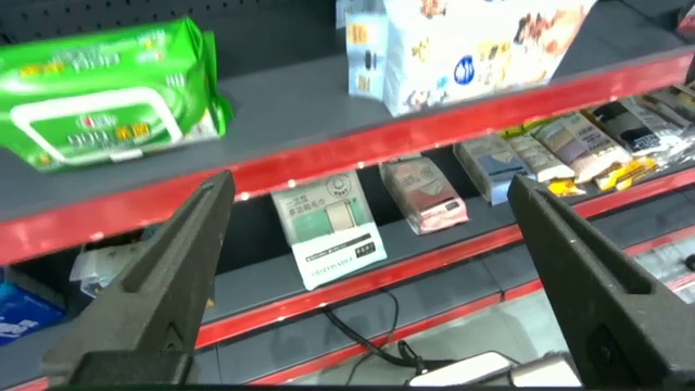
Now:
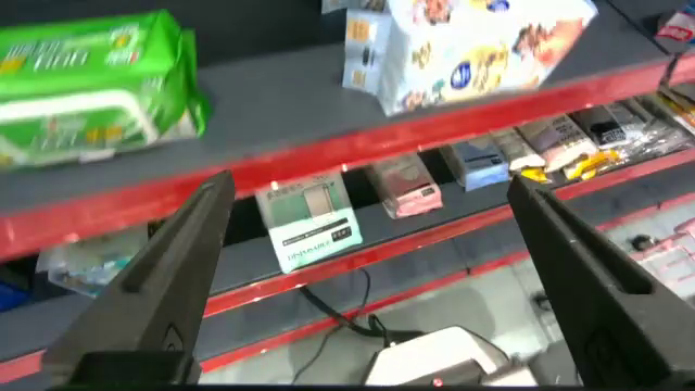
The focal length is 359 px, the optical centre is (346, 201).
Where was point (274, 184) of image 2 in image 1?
[288, 184]
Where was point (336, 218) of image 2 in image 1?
[359, 234]
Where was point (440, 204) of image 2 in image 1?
[465, 218]
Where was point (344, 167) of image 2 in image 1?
[360, 164]
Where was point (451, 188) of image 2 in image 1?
[476, 202]
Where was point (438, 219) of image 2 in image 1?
[464, 235]
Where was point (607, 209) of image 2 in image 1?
[652, 225]
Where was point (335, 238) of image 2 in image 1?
[358, 254]
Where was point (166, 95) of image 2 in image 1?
[188, 92]
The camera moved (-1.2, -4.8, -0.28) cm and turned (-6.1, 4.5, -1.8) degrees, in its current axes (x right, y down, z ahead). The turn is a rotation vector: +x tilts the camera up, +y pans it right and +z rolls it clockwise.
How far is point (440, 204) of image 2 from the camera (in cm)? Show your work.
Match in image 1: (465, 218)
Lens distortion: small
With the camera's turn undone = (465, 218) rotated by (6.1, -4.5, 1.8) degrees = (434, 183)
Parallax in y = 183 − 204 = -21 px
Pixels from centre = 183 − 201 = -18 px
Depth = (focal length × move down − pixels from centre × move ahead) ÷ parallax = (359 × (-4.8) − (-18) × (-0.28)) ÷ (-21) = (-1723.2 − 5.04) ÷ (-21) = -1728.24 ÷ (-21) = 82.3 cm
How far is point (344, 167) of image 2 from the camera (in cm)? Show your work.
Match in image 1: (360, 164)
Lens distortion: small
With the camera's turn undone = (360, 164) rotated by (6.1, -4.5, 1.8) degrees = (334, 125)
Parallax in y = 125 − 167 = -42 px
Pixels from centre = 125 − 201 = -76 px
Depth = (focal length × move down − pixels from centre × move ahead) ÷ parallax = (359 × (-4.8) − (-76) × (-0.28)) ÷ (-42) = (-1723.2 − 21.28) ÷ (-42) = -1744.48 ÷ (-42) = 41.5 cm
